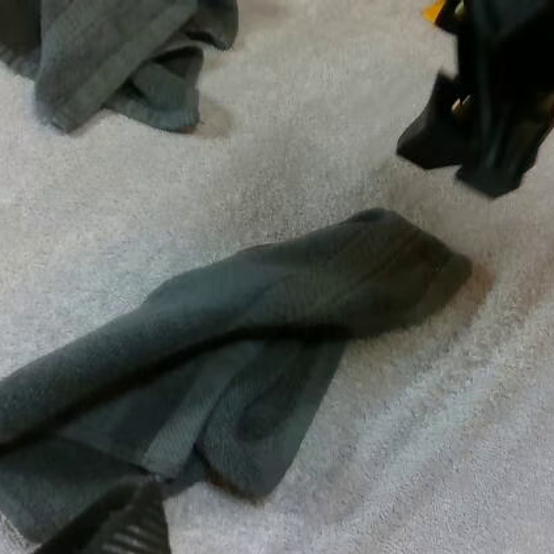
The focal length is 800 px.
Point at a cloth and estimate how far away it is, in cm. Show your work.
Position in the image: (204, 383)
Endpoints: (5, 513), (449, 249)
Size in pixels = sqrt((449 - 5)**2 + (513 - 249)**2) = 517 px
Real size ~ 29.7 cm
Depth = focal length * real size / size in pixels = 800 * 29.7 / 517 = 46.0 cm
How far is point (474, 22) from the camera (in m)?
0.313
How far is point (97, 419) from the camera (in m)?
0.399
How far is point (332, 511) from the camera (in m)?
0.403
